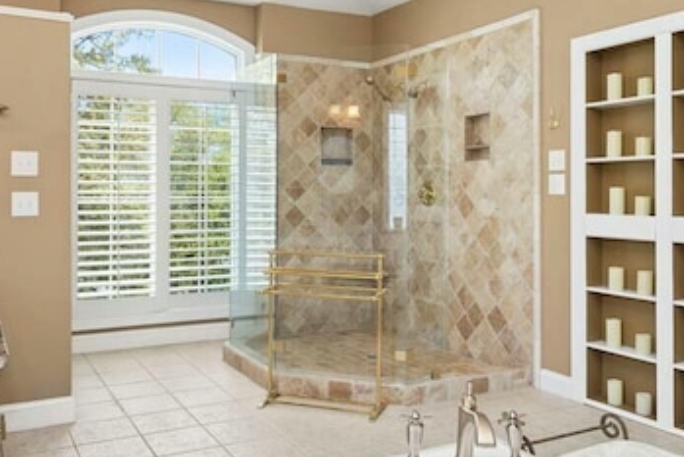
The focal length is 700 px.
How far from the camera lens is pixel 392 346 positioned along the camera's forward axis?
4.80 metres

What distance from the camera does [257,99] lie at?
17.5 ft

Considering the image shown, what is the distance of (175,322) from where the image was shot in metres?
5.82

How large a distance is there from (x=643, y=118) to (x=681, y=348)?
1288 millimetres

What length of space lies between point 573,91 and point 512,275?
4.19 ft

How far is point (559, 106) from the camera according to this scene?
14.3ft

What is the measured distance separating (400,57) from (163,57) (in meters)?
2.02

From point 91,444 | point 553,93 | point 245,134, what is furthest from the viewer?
point 245,134

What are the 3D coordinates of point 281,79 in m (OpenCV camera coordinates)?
(-0.47, -1.14, 5.23)

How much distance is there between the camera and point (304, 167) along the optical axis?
512 centimetres

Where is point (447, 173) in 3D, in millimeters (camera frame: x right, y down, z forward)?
(778, -411, 5167)

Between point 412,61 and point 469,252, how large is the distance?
1.49m

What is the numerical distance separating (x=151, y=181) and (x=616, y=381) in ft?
12.3

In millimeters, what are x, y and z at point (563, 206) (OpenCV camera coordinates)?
(1369, -139, 4367)

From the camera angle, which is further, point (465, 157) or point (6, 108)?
point (465, 157)

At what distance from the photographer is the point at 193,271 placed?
5.90m

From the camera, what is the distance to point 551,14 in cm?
440

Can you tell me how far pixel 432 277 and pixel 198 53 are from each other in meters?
2.75

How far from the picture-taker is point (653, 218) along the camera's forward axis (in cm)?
380

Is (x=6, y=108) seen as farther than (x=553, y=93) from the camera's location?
No

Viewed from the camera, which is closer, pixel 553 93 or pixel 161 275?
pixel 553 93

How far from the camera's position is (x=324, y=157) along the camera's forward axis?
5.12 m

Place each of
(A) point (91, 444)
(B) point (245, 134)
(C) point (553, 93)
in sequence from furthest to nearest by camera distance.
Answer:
(B) point (245, 134) > (C) point (553, 93) > (A) point (91, 444)
